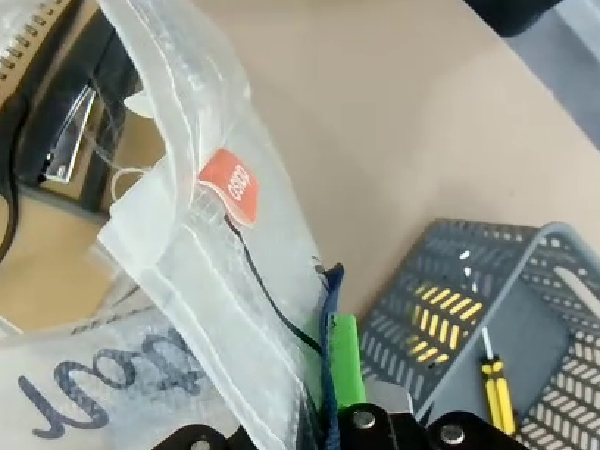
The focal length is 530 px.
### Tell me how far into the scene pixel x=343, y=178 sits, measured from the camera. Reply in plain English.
38.1 cm from the camera.

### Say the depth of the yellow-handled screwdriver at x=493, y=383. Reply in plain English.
About 44.5 cm.

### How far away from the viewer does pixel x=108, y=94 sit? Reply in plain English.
29.4 cm.

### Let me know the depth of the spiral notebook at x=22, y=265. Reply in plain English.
The camera is 28.9 cm from the spiral notebook at x=22, y=265.

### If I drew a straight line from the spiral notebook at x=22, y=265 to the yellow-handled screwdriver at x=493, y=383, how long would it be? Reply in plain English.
It's about 39.3 cm.

